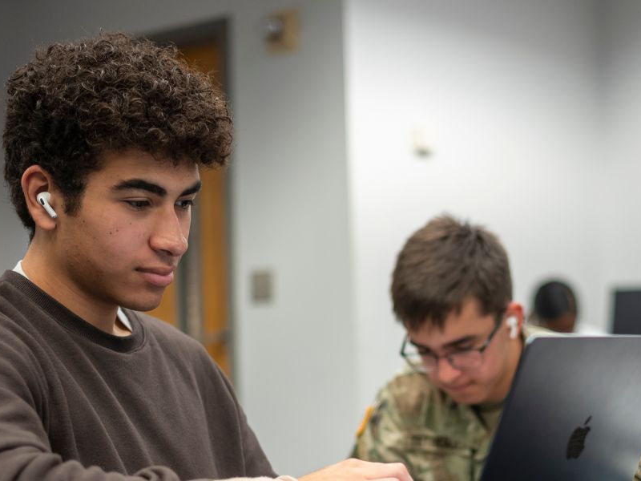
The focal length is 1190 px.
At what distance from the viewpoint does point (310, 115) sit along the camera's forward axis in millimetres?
4355

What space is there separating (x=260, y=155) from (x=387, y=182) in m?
0.51

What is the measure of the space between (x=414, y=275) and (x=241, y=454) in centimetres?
46

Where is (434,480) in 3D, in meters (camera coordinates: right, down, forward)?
(0.18, 0.39, 1.92)

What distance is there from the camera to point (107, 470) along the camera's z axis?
135cm

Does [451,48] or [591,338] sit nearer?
[591,338]

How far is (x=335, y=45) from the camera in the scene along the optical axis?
4.27m

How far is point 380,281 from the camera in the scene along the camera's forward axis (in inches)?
169

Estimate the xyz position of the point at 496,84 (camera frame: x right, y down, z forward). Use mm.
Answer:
(724, -645, 4889)

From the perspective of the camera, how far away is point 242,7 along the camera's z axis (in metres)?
4.59

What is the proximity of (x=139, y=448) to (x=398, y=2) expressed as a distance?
3273 millimetres

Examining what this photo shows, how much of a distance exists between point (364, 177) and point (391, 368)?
0.70m

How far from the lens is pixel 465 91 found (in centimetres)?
474

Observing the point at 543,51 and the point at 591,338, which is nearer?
the point at 591,338

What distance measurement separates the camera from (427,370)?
1.99 m

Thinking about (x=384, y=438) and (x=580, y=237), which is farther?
(x=580, y=237)

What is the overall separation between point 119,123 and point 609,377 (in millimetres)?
652

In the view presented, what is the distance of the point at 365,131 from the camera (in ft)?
14.0

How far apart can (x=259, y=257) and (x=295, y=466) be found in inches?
30.8

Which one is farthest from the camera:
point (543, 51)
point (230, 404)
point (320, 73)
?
point (543, 51)

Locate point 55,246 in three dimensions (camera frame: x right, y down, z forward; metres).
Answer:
(-0.30, 0.01, 1.42)

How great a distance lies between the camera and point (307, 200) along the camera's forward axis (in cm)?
436

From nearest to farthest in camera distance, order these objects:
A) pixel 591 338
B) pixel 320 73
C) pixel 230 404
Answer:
pixel 591 338 → pixel 230 404 → pixel 320 73
